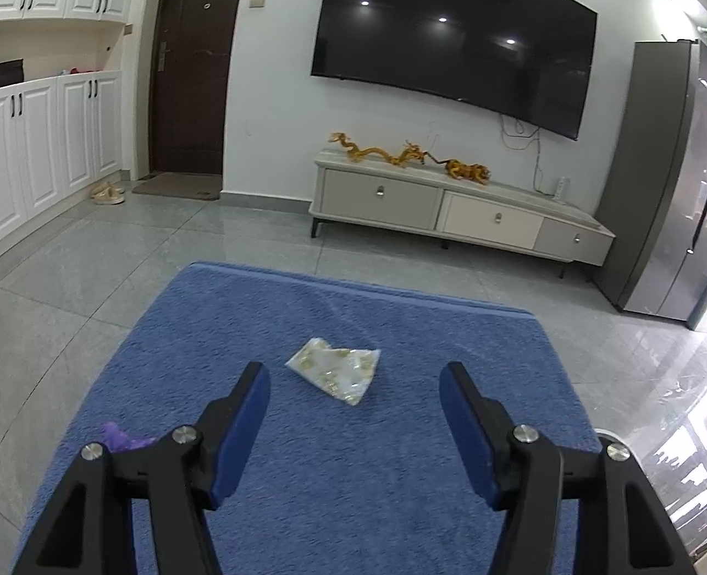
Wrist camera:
the spot at pixel 327,131 observed depth	1.66 meters
the spot at pixel 105,179 depth from viewpoint	1.96 meters
estimated depth of the spot at pixel 584,60	1.26 meters
